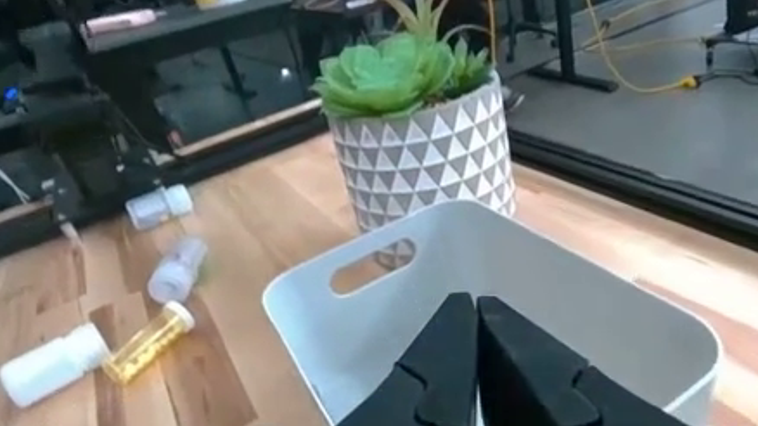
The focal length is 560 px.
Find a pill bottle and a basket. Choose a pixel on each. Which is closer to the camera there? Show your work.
Pill bottle: at (44, 371), depth ~ 37.9 cm
Basket: at (644, 340), depth ~ 25.2 cm
Depths: 25.2 < 37.9
Answer: basket
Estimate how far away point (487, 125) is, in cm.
39.0
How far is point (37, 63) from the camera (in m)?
0.547
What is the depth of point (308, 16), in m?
2.851
